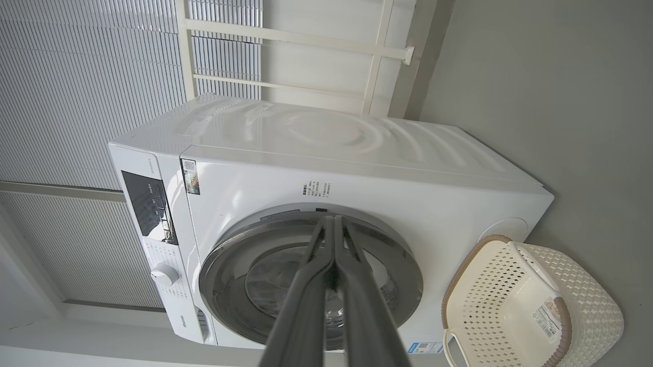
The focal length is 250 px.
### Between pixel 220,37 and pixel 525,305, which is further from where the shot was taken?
pixel 220,37

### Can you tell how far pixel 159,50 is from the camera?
approximately 1.245 m

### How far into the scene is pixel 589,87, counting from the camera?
approximately 0.441 m

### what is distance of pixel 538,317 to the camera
approximately 0.507 m

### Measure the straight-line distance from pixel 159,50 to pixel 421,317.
approximately 1.667 m

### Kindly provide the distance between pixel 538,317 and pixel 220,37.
approximately 1.623 m

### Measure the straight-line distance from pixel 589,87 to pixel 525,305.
approximately 0.467 m

